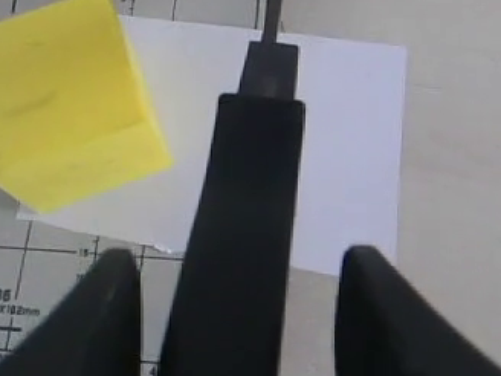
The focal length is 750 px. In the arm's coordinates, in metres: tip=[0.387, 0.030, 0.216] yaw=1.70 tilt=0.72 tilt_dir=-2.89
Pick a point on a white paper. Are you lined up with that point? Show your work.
White paper: pixel (344, 149)
Spot straight below the gripper: (284, 354)
Offset right in the picture: about 0.028 m
Offset up in the picture: about 0.085 m
Picture right, in the arm's axes = (cos(yaw), sin(yaw)) = (cos(1.70), sin(1.70)) = (-0.129, 0.992)
Picture up, in the arm's axes = (-sin(yaw), cos(yaw)) = (-0.992, -0.129)
Move = offset right * picture right + offset up * picture up = 0.028 * (-0.129, 0.992) + 0.085 * (-0.992, -0.129) = (-0.088, 0.017) m
Target = tip + move = (0.387, 0.030) + (-0.088, 0.017) = (0.299, 0.047) m
Distance to move = sqrt((-0.088)^2 + 0.017^2) = 0.090 m
Lined up (within 0.02 m)? 0.090 >= 0.02, so no
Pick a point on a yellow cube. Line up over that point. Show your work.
Yellow cube: pixel (63, 100)
Spot straight below the gripper: (284, 354)
Offset right in the picture: about -0.078 m
Offset up in the picture: about 0.085 m
Picture right, in the arm's axes = (cos(yaw), sin(yaw)) = (cos(1.70), sin(1.70)) = (-0.129, 0.992)
Picture up, in the arm's axes = (-sin(yaw), cos(yaw)) = (-0.992, -0.129)
Move = offset right * picture right + offset up * picture up = -0.078 * (-0.129, 0.992) + 0.085 * (-0.992, -0.129) = (-0.074, -0.088) m
Target = tip + move = (0.387, 0.030) + (-0.074, -0.088) = (0.313, -0.058) m
Distance to move = sqrt((-0.074)^2 + (-0.088)^2) = 0.115 m
Already lined up (within 0.02 m)? 0.115 >= 0.02, so no
